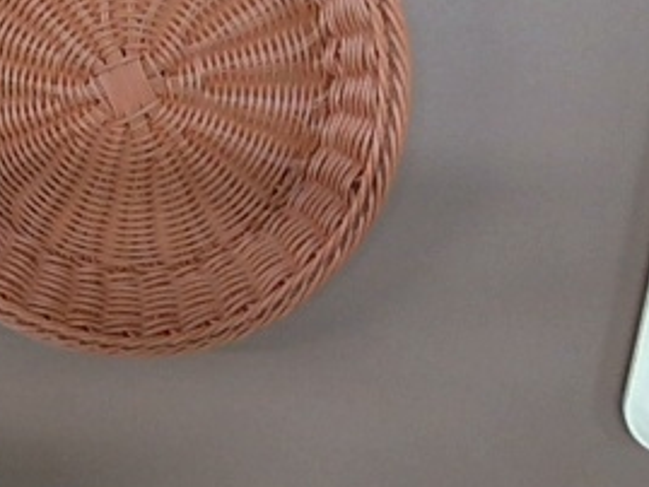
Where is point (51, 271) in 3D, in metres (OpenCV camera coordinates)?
(-0.160, 0.016, 0.534)

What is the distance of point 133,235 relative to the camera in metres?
0.542

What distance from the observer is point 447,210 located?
1.845 ft

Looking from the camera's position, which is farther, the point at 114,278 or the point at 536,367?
the point at 536,367

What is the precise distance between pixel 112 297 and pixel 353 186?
6.01 inches

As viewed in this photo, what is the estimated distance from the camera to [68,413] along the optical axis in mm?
580

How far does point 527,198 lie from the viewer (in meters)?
0.564

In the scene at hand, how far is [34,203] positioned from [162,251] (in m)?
0.081

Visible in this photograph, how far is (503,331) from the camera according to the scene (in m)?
0.586

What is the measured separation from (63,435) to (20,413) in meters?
0.031

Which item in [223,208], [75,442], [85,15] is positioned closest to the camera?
[85,15]

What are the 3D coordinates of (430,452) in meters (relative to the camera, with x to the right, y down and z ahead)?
(0.064, 0.131, 0.605)

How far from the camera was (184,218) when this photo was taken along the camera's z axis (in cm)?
54.2

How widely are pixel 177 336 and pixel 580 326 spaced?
0.242 metres

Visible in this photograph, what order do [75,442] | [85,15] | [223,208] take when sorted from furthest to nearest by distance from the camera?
[75,442] > [223,208] > [85,15]

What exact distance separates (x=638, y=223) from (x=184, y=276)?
0.262 metres

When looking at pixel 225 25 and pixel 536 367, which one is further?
pixel 536 367

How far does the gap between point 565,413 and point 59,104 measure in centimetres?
35.8

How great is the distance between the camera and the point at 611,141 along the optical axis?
55.9cm

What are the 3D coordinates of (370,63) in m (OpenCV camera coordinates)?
(0.022, -0.093, 0.495)

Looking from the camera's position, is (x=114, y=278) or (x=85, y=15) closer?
(x=85, y=15)

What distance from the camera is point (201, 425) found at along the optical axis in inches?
23.17

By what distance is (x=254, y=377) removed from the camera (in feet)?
1.910
